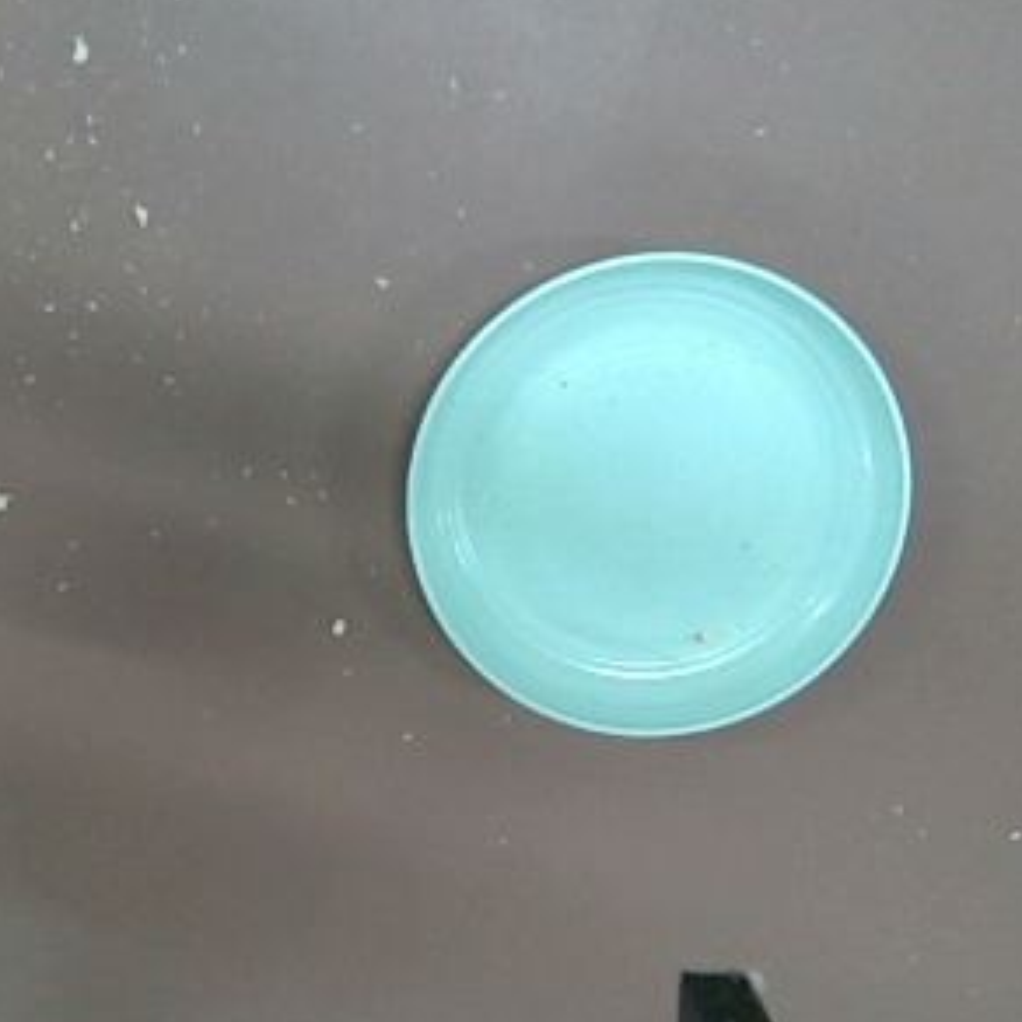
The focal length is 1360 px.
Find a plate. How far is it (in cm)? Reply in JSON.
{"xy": [663, 481], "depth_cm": 55.2}
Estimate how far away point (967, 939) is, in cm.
61.0
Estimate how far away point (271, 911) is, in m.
0.614
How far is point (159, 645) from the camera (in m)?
0.581
